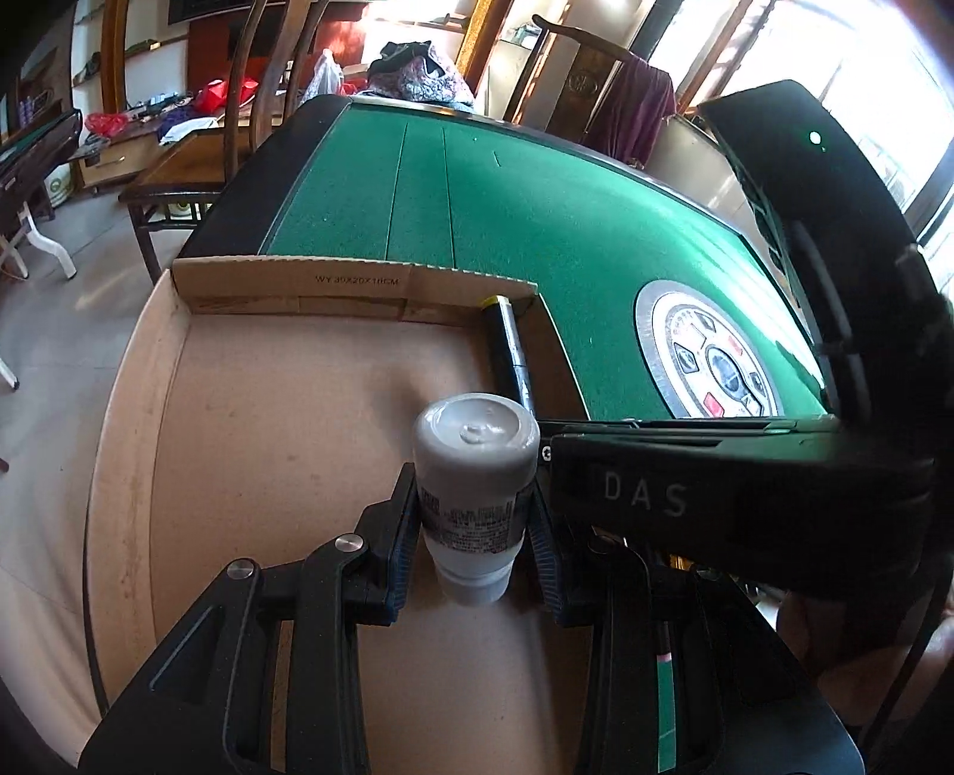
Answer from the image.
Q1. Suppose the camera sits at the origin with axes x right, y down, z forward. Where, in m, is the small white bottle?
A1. (0.000, 0.020, 0.088)

